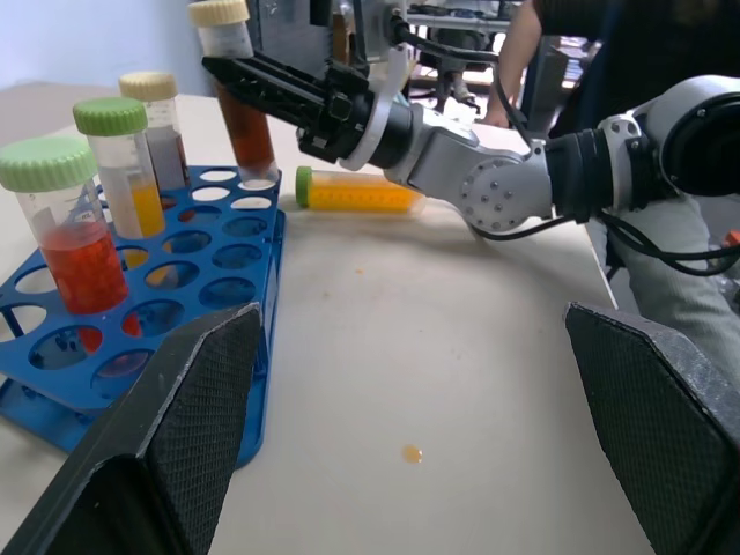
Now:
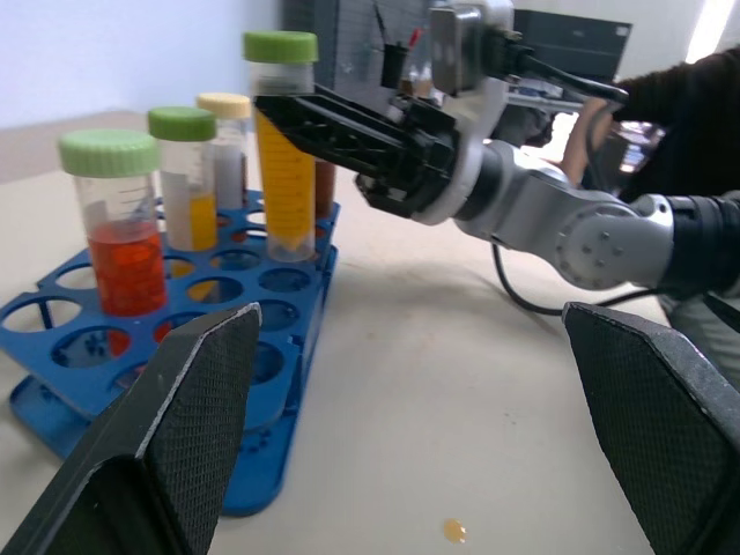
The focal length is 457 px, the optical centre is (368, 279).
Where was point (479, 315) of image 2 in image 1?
[424, 261]
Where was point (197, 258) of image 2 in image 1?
[149, 245]
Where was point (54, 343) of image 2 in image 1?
[30, 350]
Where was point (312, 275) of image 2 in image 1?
[263, 248]
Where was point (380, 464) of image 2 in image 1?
[345, 408]
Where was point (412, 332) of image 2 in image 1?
[363, 286]
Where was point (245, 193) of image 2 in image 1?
[186, 170]
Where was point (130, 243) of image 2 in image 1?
[83, 246]
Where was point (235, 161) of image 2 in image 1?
[170, 140]
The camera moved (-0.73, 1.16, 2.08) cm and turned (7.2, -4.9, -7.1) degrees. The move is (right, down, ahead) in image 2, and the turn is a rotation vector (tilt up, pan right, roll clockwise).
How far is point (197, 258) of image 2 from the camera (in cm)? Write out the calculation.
Same point in image 1: (149, 245)
Lens distortion: small
With the camera's turn undone = (149, 245) rotated by (-7.2, 4.9, 7.1) degrees = (198, 279)
Disparity in y = 279 - 258 = 21 px
Pixels from centre = 279 - 279 = 0 px
Depth = (focal length * move down - pixels from centre * move ahead) / disparity = (457 * 1.16 - 0 * 2.08) / 21 = (530.12 - 0) / 21 = 530.12 / 21 = 25.2 cm
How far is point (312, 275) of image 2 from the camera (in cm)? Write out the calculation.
Same point in image 1: (263, 248)
Lens distortion: small
With the camera's turn undone = (263, 248) rotated by (-7.2, 4.9, 7.1) degrees = (305, 295)
Disparity in y = 295 - 275 = 20 px
Pixels from centre = 295 - 279 = 16 px
Depth = (focal length * move down - pixels from centre * move ahead) / disparity = (457 * 1.16 - 16 * 2.08) / 20 = (530.12 - 33.28) / 20 = 496.84 / 20 = 24.8 cm
